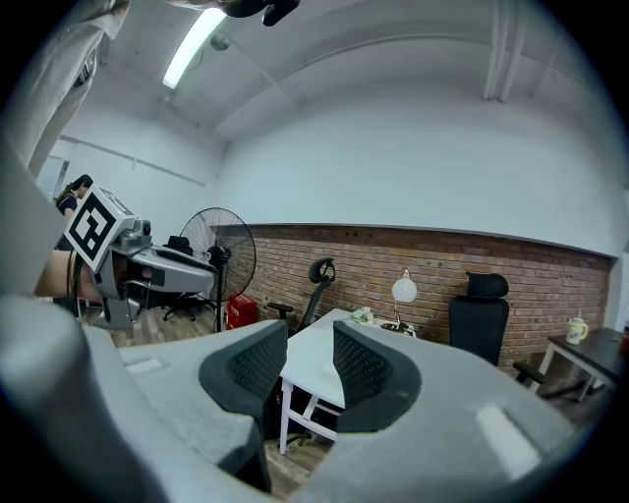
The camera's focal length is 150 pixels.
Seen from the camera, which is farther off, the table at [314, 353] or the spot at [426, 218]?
Looks like the spot at [426, 218].
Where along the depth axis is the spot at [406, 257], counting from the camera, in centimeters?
Roughly 94.8 cm from the viewpoint.
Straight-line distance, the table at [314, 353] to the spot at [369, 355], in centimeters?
They're about 62.2 cm apart.
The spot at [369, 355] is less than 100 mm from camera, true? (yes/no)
yes
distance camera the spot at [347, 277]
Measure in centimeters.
Close to 115.1 cm.
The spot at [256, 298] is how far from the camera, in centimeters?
Maybe 165.9 cm.
